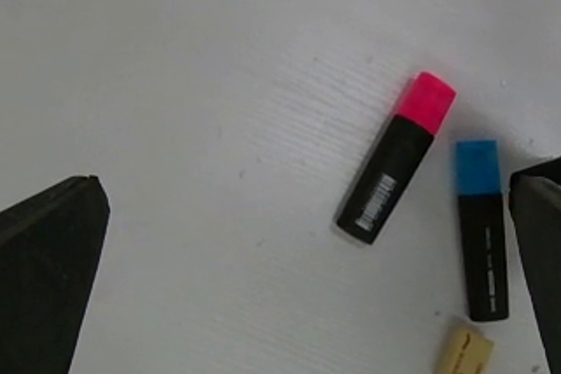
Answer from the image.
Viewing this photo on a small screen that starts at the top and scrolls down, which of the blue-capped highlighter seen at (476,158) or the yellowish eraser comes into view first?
the blue-capped highlighter

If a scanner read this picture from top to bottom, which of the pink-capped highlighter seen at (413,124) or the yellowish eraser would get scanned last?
the yellowish eraser

